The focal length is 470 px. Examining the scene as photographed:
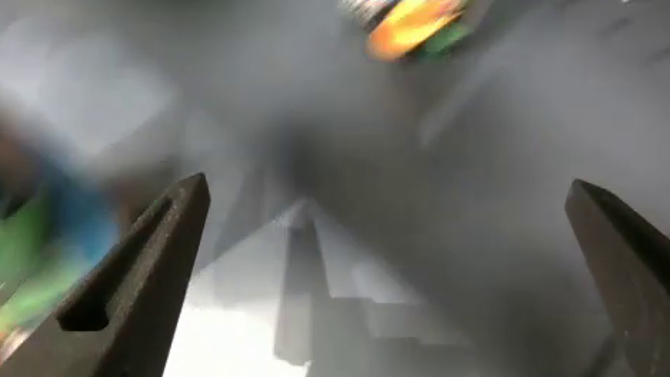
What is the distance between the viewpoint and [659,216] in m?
0.219

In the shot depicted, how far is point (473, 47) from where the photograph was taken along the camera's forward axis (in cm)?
25.5

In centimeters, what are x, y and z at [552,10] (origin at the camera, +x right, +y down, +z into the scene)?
(12.0, -9.8, 25.3)

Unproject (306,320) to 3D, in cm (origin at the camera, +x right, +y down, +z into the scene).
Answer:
(-1.2, 5.7, 20.0)

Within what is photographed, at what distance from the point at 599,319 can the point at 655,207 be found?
0.215 ft

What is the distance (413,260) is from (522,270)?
5.1 cm

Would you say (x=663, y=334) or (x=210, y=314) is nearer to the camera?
(x=663, y=334)

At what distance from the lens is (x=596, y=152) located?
0.232 m

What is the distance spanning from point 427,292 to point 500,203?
0.188ft

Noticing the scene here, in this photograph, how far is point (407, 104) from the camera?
0.241 meters

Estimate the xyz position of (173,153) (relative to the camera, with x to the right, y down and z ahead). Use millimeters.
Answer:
(-77, -17, 231)

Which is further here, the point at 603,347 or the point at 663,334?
the point at 603,347

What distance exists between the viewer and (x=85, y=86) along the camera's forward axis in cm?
24.6

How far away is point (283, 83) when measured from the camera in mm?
244

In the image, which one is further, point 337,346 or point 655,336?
point 337,346

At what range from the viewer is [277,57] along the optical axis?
250 millimetres

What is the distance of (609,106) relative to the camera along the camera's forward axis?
0.783 ft

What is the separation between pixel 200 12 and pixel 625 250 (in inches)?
9.47

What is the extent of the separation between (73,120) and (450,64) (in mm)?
195

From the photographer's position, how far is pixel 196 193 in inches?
4.50
